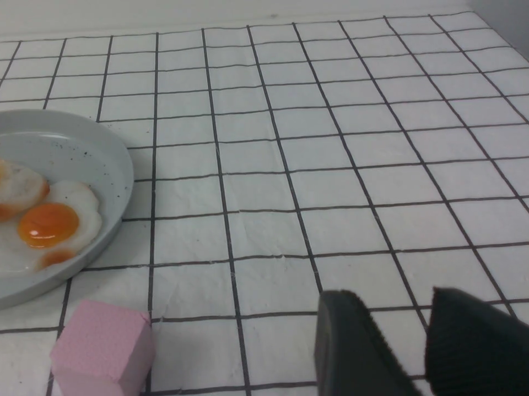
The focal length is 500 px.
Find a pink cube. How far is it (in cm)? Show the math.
Pixel: (102, 353)
Endpoints: (53, 348), (154, 348)
Size in pixels = 154 − 53 = 101 px
Actual size ≈ 4.8 cm
Distance from the camera = focal length × actual size ÷ size in pixels = 500 × 4.8 ÷ 101 = 23.8 cm
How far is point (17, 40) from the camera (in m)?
0.526
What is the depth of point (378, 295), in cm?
27.5
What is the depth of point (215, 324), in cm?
26.6
